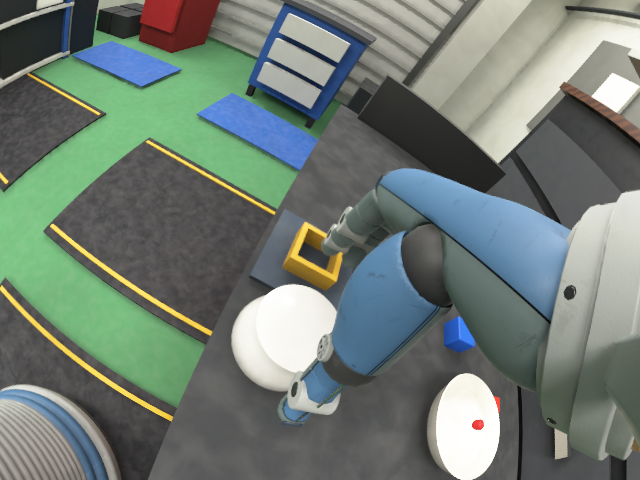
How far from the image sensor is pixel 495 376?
48.0cm

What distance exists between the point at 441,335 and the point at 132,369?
1.071 m

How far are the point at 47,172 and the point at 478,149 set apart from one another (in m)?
2.064

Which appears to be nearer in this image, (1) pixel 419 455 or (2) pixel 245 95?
(1) pixel 419 455

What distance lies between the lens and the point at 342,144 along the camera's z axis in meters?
0.691

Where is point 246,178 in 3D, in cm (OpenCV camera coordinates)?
(-46.6, -39.0, 170.3)

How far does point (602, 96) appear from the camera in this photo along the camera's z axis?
1084 millimetres

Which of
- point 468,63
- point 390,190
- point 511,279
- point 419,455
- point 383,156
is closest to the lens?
point 511,279

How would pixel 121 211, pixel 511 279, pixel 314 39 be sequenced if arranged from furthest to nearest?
pixel 314 39 > pixel 121 211 > pixel 511 279

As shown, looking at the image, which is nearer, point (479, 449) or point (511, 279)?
point (511, 279)

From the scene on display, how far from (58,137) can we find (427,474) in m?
2.192

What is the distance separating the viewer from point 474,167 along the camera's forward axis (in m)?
0.853

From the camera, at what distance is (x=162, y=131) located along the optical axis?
1577 millimetres

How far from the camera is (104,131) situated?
133.4cm

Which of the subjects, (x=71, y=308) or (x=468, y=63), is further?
(x=468, y=63)

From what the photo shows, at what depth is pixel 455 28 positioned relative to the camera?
2175 millimetres

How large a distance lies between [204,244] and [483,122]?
10.774 feet

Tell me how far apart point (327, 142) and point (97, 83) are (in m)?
2.263

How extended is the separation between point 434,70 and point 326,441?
314.9 centimetres

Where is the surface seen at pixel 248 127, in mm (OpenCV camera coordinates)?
(-547, -860, 1972)

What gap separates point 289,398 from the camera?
17.9 centimetres

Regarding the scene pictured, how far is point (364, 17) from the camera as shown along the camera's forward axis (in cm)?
232.4

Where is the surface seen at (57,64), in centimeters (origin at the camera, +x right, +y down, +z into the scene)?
(-241.7, -161.6, 137.3)
